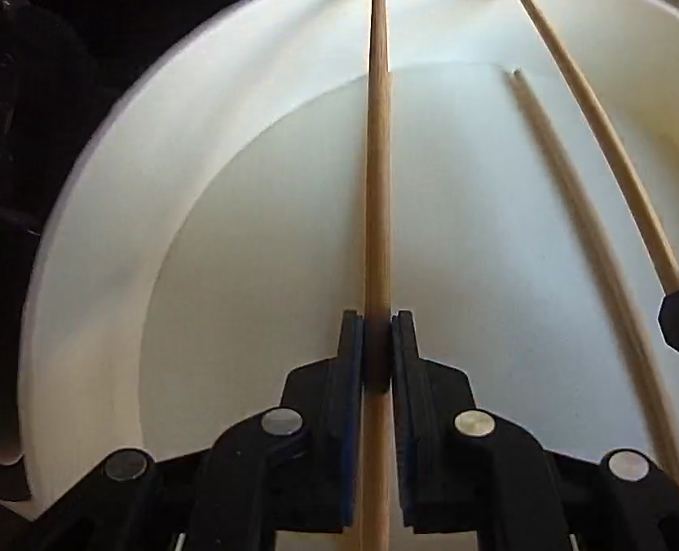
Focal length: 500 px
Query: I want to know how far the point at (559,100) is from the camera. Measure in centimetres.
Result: 19.4 cm
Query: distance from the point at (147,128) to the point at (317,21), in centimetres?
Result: 7.3 cm
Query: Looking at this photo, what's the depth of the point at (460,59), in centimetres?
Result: 19.5 cm
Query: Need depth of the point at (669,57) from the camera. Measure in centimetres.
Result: 15.9 cm
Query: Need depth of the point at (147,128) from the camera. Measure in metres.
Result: 0.142 m
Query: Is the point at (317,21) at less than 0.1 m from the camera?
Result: no
